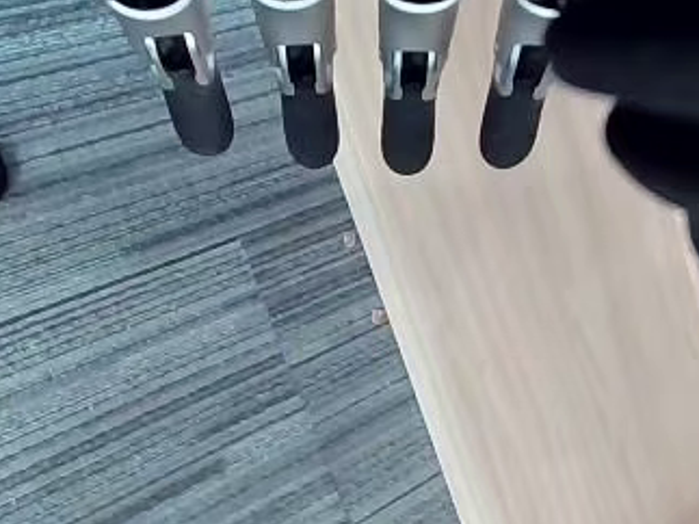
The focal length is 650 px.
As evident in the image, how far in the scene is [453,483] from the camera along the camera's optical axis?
677mm

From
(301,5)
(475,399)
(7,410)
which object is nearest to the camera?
(301,5)

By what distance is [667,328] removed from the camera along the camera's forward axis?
715 millimetres

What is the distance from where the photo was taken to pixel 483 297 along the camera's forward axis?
634mm

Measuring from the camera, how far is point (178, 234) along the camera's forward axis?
593mm

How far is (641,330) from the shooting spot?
702mm

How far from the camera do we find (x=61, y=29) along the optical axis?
0.56m

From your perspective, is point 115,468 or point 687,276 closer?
point 115,468

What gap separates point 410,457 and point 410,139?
56.2 centimetres

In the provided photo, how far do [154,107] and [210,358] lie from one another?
0.23 meters

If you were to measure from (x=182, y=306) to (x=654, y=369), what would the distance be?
0.51 meters

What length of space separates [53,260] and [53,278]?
0.01 metres

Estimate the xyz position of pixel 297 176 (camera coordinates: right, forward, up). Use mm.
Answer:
(-49, 637, 82)

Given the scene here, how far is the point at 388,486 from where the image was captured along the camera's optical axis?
667mm

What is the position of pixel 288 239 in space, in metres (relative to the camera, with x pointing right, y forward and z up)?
(-0.057, 0.632, 0.022)

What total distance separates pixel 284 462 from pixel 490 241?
0.29 m

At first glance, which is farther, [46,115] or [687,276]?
[687,276]

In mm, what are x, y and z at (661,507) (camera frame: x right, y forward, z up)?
(352, 715, -277)

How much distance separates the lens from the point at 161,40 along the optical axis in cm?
12.3

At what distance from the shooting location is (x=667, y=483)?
71.9 cm

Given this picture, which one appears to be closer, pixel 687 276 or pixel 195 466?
pixel 195 466

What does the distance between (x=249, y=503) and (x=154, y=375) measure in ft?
0.49

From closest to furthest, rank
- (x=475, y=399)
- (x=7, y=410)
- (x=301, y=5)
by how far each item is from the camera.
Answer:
(x=301, y=5)
(x=7, y=410)
(x=475, y=399)
